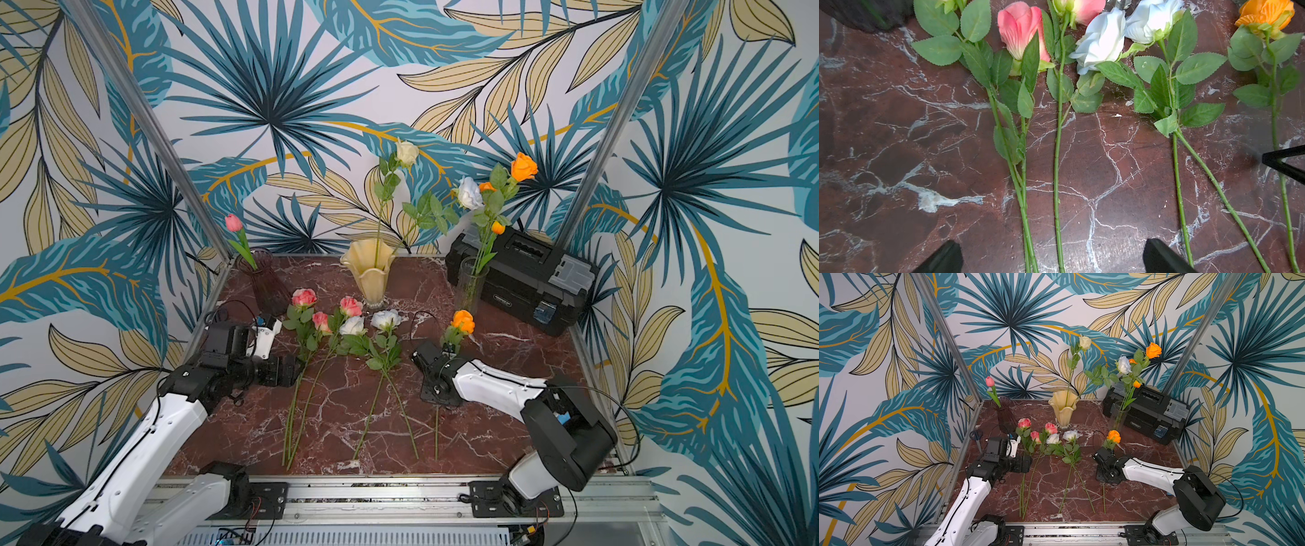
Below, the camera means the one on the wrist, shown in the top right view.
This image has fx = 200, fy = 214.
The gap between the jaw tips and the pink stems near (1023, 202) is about 128 mm.
